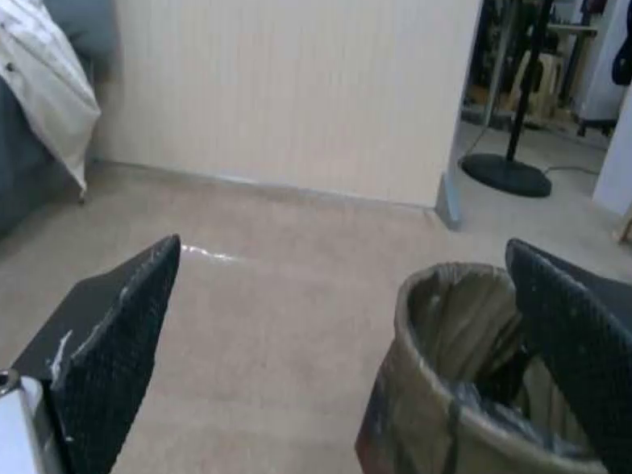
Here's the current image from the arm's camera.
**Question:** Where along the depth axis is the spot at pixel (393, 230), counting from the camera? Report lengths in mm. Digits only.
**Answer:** 1226

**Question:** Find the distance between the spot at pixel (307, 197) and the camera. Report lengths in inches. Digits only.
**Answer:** 52

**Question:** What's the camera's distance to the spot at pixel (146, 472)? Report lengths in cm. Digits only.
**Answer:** 48

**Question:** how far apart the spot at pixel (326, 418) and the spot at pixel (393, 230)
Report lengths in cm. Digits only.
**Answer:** 69

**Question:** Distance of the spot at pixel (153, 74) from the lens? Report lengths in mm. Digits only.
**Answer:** 1204

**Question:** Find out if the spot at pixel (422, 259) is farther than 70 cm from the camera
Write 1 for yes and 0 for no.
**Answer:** 1

